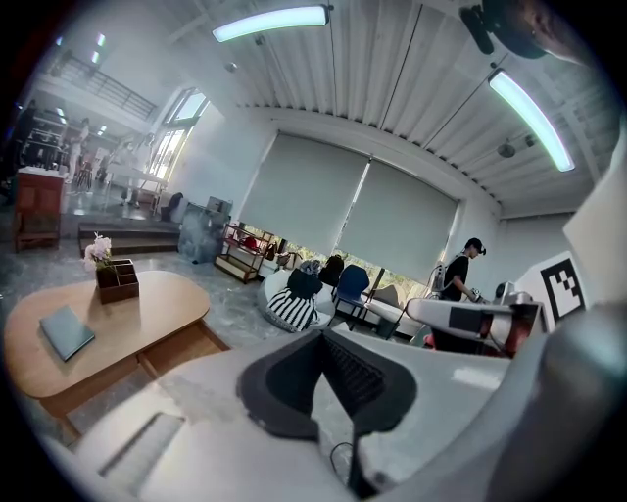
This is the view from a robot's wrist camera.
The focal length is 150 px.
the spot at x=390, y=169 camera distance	6.8 feet
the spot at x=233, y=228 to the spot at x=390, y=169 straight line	8.7 feet
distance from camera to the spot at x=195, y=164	7.4 feet
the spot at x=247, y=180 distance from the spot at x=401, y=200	8.2 feet
